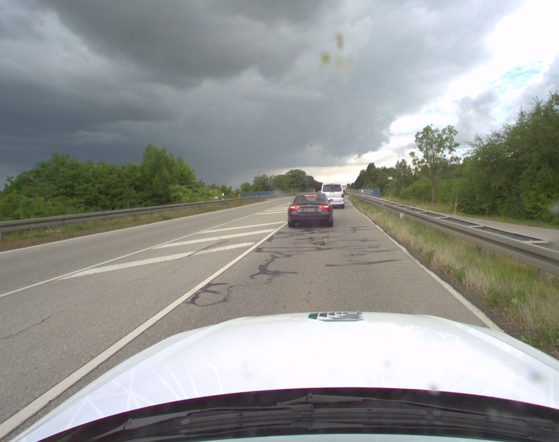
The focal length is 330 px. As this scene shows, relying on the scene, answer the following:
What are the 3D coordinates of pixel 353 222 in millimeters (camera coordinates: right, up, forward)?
(3344, -84, 14393)

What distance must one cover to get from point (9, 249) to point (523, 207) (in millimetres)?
18091

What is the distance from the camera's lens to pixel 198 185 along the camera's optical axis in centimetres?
3634

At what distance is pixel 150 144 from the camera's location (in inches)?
1046

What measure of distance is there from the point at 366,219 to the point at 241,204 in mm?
20340

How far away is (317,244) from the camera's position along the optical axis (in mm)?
9395

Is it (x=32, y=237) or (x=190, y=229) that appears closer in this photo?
(x=32, y=237)

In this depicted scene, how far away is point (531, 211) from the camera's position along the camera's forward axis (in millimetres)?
12649

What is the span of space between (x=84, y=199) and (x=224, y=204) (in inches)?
440

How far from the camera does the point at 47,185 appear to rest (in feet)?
75.7

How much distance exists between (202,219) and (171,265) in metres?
12.0

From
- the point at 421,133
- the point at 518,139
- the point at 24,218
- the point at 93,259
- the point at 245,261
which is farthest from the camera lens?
the point at 421,133

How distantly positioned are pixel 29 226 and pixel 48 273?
5897 mm

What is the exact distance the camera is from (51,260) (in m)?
8.80

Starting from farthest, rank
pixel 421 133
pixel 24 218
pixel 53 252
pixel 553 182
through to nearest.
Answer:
pixel 421 133, pixel 24 218, pixel 553 182, pixel 53 252

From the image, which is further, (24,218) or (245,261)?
(24,218)

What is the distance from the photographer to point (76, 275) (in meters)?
6.89

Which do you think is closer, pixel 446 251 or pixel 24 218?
pixel 446 251

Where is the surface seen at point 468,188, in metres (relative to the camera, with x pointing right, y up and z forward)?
(10.79, 1.79, 17.24)

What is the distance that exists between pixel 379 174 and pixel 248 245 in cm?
7123

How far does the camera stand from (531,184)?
12.4 m

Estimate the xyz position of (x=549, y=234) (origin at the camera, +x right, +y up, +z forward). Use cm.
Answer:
(824, -44, 900)

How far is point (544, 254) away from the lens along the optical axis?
11.7ft
